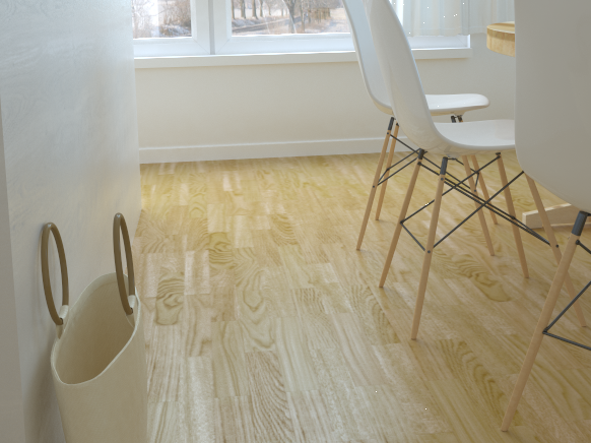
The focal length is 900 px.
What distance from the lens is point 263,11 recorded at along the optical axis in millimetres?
4631

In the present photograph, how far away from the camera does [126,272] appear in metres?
2.85

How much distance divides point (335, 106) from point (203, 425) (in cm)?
304

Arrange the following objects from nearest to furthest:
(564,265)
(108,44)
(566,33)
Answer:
(566,33), (564,265), (108,44)

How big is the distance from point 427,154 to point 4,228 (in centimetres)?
362

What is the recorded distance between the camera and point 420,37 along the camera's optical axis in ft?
15.5

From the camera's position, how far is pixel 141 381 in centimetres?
150

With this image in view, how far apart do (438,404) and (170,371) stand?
620mm

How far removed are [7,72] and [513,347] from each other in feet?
4.61

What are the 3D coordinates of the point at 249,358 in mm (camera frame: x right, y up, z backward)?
(-108, -319, -2171)

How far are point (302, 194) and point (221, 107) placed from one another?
1008mm

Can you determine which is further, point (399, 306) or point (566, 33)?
point (399, 306)

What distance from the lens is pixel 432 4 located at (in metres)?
4.51

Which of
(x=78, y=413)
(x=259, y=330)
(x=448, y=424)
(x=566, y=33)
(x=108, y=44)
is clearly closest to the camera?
(x=78, y=413)

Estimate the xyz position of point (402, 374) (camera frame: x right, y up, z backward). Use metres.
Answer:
(0.24, -0.34, -2.05)

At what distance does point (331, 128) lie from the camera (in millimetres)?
4729

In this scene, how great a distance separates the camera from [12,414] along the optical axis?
1.30 m

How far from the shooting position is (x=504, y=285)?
8.60ft

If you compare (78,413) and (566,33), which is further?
(566,33)

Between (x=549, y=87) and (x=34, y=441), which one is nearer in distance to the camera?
(x=34, y=441)

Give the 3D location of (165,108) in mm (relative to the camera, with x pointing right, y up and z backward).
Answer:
(-671, 583, -4610)

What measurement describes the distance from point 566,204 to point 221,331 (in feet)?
4.88

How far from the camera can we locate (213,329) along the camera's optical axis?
236cm
